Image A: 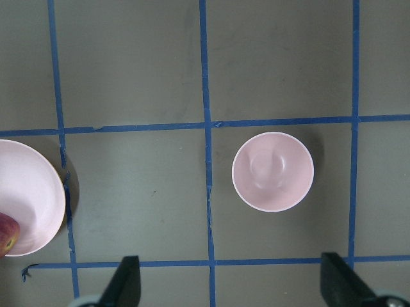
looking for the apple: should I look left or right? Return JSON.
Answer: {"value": "left"}
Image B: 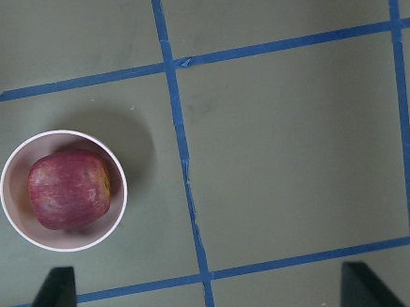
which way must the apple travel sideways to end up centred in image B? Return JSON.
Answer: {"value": "right"}
